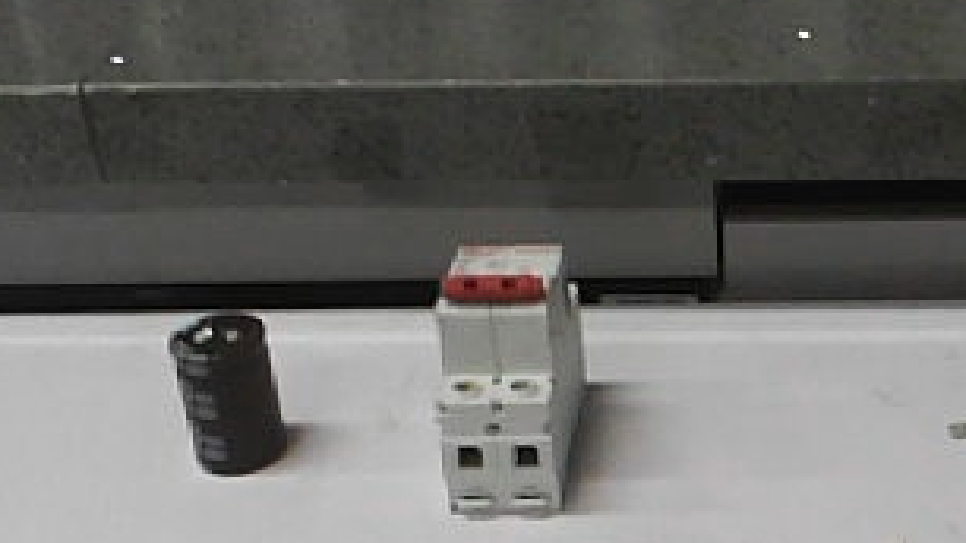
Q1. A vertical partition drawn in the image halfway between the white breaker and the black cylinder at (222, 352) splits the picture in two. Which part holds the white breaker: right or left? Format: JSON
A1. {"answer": "right"}

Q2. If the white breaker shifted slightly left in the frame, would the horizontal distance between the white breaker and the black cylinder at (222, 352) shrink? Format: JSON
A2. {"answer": "yes"}

